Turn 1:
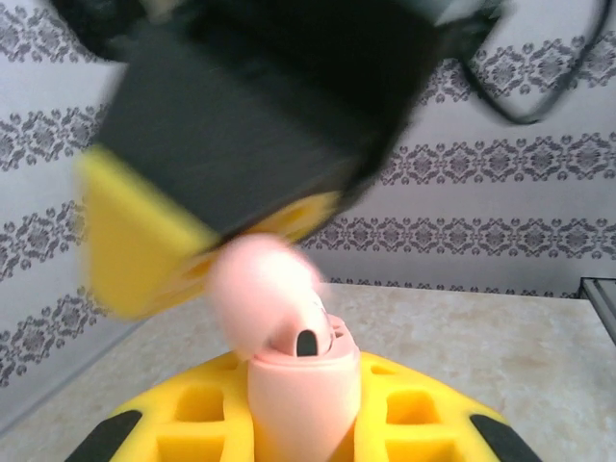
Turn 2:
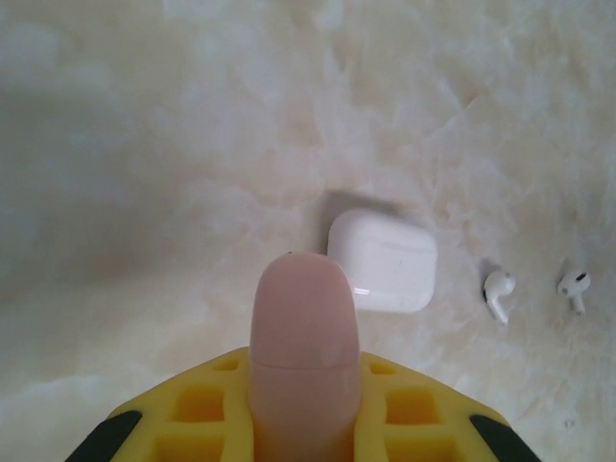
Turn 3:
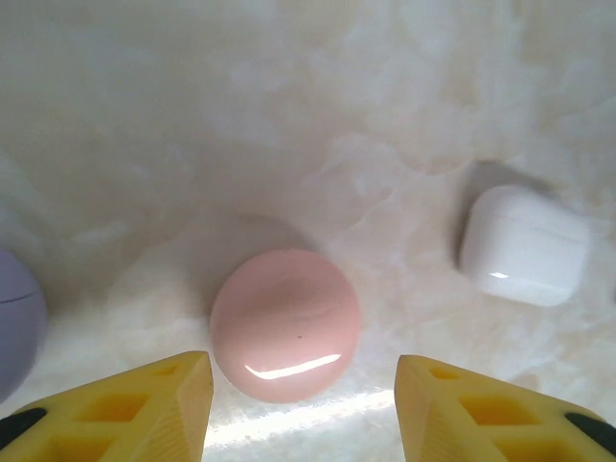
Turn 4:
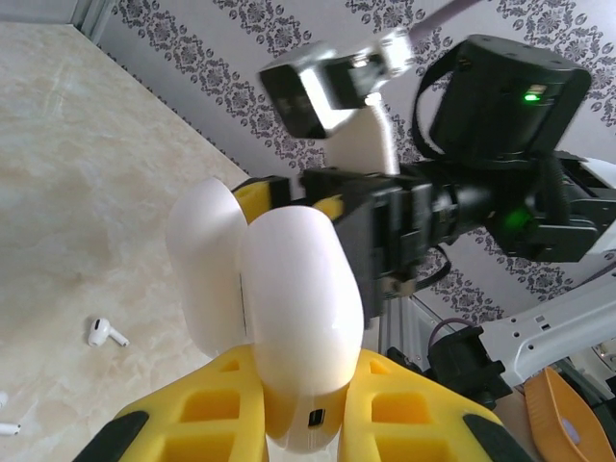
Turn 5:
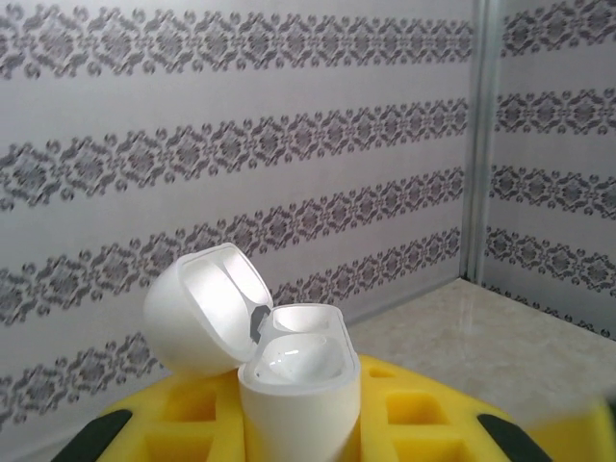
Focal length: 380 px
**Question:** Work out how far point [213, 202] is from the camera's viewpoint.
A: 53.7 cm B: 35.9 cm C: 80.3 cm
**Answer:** A

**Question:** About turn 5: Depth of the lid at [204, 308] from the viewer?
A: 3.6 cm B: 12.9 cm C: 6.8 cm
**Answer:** C

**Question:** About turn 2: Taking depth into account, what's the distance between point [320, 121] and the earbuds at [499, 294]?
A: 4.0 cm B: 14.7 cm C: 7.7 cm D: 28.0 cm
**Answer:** B

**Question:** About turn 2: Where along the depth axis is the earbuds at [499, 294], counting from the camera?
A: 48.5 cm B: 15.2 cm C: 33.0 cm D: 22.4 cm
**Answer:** D

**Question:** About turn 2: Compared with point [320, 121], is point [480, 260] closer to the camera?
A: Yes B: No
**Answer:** B

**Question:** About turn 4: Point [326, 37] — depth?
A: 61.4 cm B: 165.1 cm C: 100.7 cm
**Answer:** A

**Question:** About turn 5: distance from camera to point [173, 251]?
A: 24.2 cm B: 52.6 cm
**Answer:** B

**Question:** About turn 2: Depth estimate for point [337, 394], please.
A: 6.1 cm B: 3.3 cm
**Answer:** A

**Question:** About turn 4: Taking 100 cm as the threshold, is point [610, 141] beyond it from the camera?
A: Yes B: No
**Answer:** B

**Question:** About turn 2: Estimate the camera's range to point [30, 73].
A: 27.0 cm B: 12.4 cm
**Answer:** B

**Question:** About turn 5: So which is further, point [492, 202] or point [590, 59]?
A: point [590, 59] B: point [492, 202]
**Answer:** B

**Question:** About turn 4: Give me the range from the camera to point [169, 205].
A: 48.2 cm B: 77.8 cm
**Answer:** A

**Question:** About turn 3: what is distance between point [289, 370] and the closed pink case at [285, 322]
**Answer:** 1.5 cm

